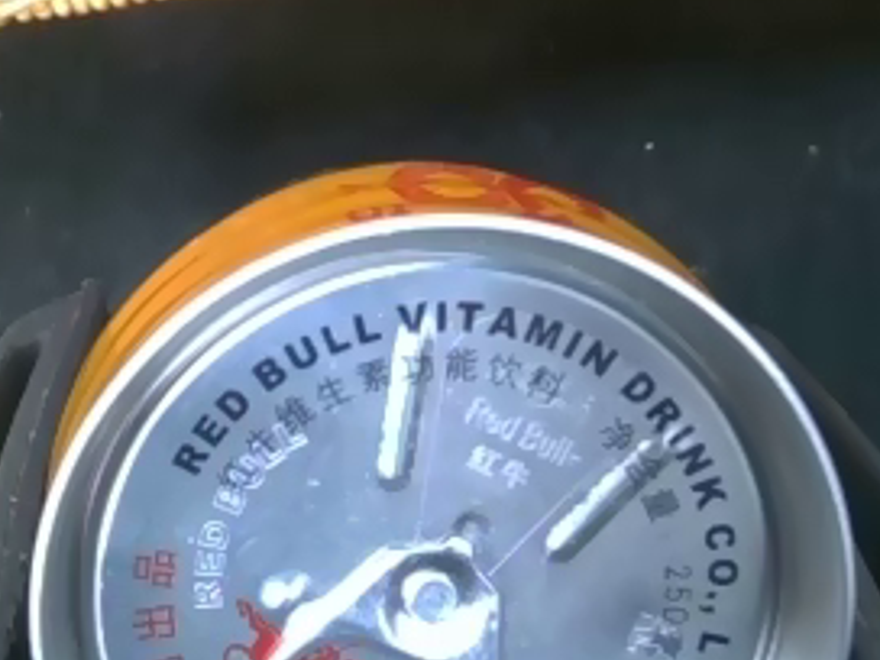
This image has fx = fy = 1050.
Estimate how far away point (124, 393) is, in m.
0.09
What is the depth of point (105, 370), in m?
0.09
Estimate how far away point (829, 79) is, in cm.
14.7
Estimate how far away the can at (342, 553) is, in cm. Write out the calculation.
True size: about 6.7 cm
Opposite edges: (37, 553), (852, 553)
Size in pixels = 852 - 37 = 815 px
Depth = focal length * true size / size in pixels = 1050 * 6.7 / 815 = 8.6 cm
